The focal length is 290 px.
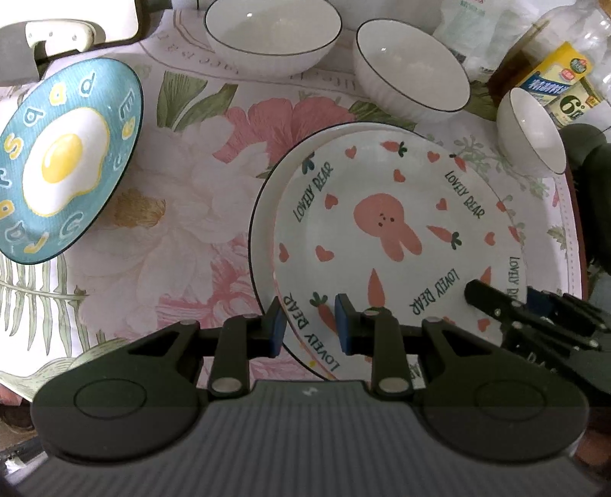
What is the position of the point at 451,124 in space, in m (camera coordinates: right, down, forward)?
(0.162, -0.127, 0.277)

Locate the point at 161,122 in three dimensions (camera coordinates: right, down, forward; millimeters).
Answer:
(-131, -101, 215)

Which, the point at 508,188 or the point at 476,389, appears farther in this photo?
the point at 508,188

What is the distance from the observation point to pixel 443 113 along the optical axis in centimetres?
20.2

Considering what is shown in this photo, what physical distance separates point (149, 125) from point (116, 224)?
0.092 m

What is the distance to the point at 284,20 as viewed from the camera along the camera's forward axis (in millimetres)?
224

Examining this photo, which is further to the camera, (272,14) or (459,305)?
(272,14)

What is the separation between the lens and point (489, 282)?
188mm

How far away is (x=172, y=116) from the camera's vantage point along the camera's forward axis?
0.217 meters

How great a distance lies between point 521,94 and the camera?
25.4 centimetres

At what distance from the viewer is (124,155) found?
0.184 m

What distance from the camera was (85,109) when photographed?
19.8cm

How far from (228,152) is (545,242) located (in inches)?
15.39

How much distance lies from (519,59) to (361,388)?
0.434 m

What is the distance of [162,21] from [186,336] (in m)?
0.349

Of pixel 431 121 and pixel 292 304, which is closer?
pixel 292 304

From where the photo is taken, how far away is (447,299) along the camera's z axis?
0.186 metres

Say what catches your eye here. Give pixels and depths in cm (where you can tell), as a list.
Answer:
- blue fried-egg plate (61, 176)
- plain white plate (264, 214): 16.6 cm
